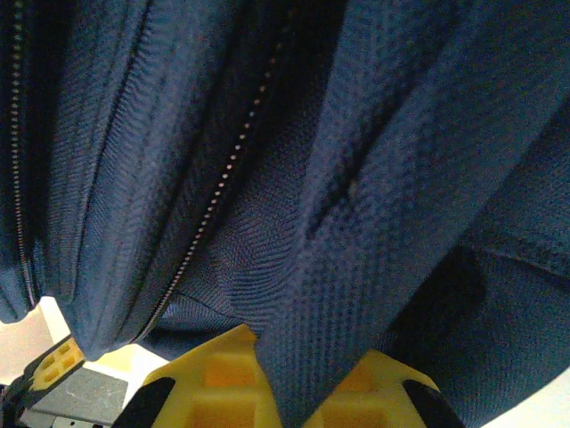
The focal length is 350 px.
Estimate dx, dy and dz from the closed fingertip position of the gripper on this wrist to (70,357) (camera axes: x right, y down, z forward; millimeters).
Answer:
(-146, 64, 142)

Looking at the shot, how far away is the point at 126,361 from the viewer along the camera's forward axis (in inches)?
9.47

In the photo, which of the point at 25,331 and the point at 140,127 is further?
the point at 25,331

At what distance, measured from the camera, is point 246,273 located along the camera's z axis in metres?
0.075

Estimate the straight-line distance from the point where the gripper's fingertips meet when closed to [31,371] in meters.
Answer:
0.240

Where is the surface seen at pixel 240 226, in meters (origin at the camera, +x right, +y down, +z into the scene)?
(-0.009, 0.003, 0.075)

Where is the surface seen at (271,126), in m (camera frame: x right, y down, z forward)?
(-0.002, -0.016, 0.066)

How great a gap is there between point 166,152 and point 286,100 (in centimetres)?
2.4

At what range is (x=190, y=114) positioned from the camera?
0.061m

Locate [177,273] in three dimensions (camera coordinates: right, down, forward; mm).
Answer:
(-27, 15, 90)

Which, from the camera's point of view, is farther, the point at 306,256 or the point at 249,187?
the point at 249,187

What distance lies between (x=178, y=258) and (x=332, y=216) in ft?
0.164

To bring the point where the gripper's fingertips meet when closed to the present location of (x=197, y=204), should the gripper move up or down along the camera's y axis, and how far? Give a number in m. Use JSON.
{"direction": "up", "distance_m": 0.036}

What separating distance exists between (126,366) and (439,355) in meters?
0.227

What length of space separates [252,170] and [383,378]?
47mm

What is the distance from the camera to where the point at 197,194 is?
0.241 ft

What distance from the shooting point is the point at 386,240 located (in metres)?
0.047

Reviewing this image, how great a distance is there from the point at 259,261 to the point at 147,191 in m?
0.027

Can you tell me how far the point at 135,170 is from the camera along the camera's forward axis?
0.070m

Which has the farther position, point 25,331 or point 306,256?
point 25,331

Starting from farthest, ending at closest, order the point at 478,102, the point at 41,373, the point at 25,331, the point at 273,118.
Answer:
the point at 25,331, the point at 41,373, the point at 273,118, the point at 478,102

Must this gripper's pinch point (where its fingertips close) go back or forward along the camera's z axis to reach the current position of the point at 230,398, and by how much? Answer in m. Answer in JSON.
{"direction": "back", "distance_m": 0.036}

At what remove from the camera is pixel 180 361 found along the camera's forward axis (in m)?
0.069

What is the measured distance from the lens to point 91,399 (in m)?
0.231

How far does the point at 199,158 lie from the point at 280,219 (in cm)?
2.0

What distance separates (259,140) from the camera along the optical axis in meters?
0.067

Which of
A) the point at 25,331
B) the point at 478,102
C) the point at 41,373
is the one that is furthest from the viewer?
the point at 25,331
